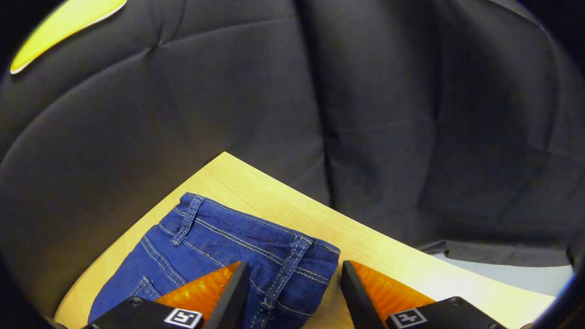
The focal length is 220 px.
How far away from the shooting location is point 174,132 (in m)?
0.233

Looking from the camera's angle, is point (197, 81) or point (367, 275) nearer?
point (367, 275)

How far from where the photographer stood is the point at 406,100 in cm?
43.0

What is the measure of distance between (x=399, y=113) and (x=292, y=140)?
0.905 ft

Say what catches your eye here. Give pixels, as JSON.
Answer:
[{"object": "waistband", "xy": [236, 243]}]

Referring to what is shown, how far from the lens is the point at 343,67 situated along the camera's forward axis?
0.424m

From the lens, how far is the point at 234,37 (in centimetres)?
22.8

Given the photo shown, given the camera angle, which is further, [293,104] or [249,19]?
[293,104]

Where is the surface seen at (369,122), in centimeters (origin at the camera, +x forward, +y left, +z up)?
(49.5, -19.2, 12.2)

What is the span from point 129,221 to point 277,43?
0.384 m

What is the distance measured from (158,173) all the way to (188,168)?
50mm

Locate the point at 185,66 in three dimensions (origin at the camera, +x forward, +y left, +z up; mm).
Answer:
(200, 125, 134)

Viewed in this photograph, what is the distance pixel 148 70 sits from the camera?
0.166m

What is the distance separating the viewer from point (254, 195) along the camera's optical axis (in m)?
0.238

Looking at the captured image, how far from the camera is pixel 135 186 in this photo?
8.41 inches

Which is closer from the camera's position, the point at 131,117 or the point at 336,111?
the point at 131,117

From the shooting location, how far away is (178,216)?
0.213 meters

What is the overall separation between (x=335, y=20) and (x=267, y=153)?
1.216 ft
